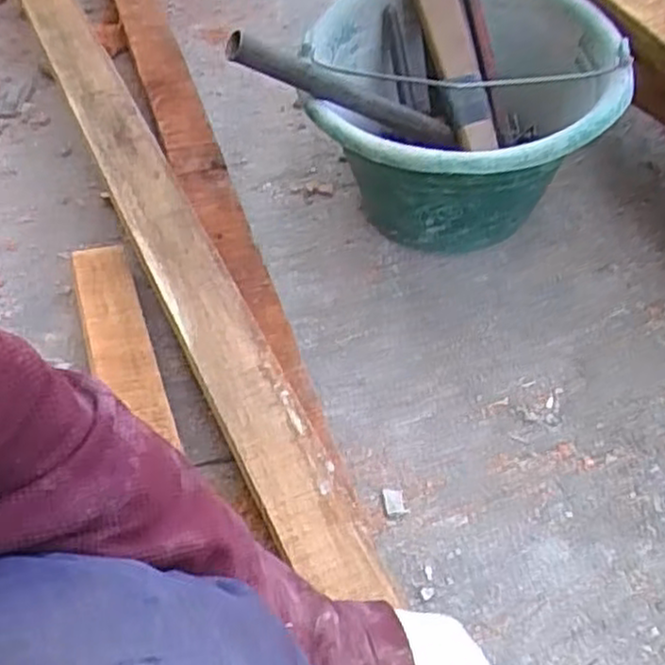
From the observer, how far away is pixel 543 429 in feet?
1.953

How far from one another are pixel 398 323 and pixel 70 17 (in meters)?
0.490

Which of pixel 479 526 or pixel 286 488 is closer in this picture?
pixel 286 488

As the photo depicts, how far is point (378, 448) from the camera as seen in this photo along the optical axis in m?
0.593

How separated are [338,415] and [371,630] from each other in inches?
8.98

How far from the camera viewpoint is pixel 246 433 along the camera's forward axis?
0.518 m

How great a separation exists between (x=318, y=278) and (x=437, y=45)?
25.3 centimetres

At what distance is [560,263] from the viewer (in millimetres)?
687

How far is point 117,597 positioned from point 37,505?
0.162ft

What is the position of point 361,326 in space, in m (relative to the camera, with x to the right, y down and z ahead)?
(0.026, -0.005, 0.662)

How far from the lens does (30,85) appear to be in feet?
2.998

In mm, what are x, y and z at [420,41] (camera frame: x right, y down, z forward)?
(84, -280, 725)

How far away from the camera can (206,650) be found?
0.205 metres

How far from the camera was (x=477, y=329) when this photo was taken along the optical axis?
2.139 ft

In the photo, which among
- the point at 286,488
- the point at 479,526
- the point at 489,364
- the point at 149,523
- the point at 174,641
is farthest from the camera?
the point at 489,364

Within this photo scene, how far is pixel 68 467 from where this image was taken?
9.96 inches

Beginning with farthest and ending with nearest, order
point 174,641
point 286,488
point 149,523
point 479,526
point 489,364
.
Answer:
point 489,364 → point 479,526 → point 286,488 → point 149,523 → point 174,641

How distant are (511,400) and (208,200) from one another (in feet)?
1.093

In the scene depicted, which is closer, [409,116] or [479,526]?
[479,526]

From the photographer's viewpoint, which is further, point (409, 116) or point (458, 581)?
point (409, 116)

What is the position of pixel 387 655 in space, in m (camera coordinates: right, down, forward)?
(0.028, 0.167, 0.391)

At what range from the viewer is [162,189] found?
653mm

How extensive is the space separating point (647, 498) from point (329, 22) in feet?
1.541
